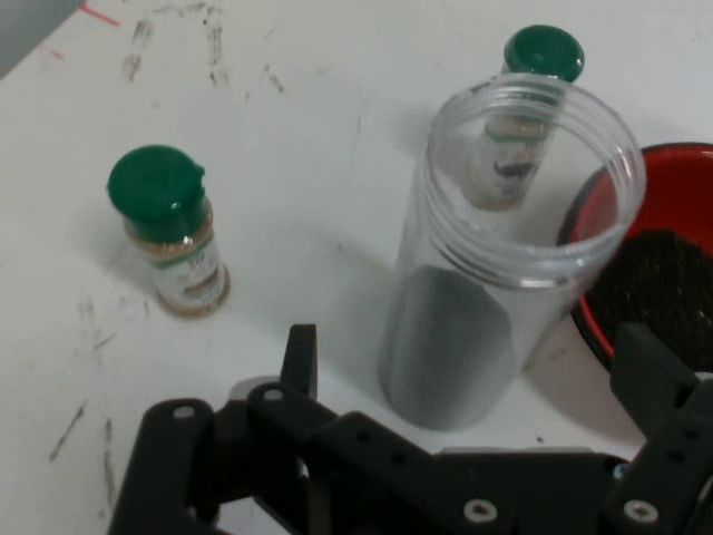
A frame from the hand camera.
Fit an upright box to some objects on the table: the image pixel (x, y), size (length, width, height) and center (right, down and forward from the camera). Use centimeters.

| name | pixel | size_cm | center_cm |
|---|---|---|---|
| clear plastic jar | [478, 291] | [18.3, 5.8, 18.4] | [7.3, -3.6, 29.2] |
| spice jar with green lid | [158, 192] | [3.6, 3.5, 10.2] | [-8.3, -1.0, 31.7] |

